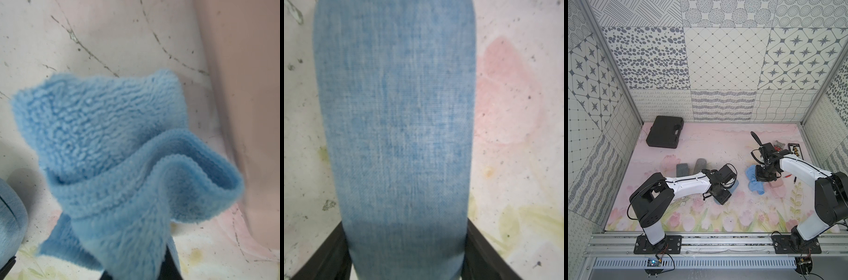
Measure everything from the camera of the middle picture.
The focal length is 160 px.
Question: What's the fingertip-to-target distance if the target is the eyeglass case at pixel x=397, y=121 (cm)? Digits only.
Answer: 6.7

